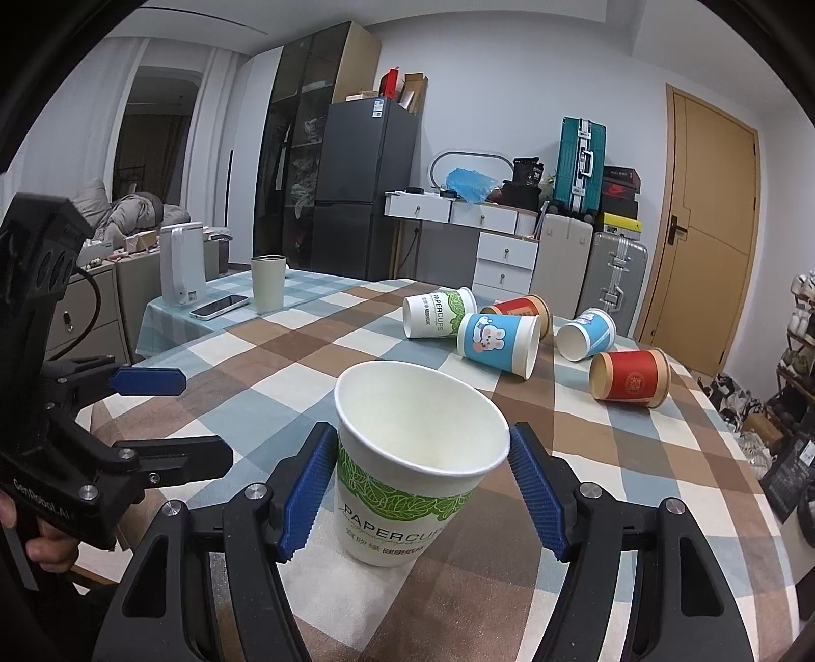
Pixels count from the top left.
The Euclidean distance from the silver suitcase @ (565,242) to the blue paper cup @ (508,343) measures 1.55 meters.
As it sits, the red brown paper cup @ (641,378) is 0.06 meters tall.
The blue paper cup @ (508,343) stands 0.07 meters high.
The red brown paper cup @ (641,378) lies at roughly 0.28 meters from the camera.
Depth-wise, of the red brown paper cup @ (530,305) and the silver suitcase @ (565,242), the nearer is the red brown paper cup.
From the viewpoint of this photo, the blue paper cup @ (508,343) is 0.32 meters away.
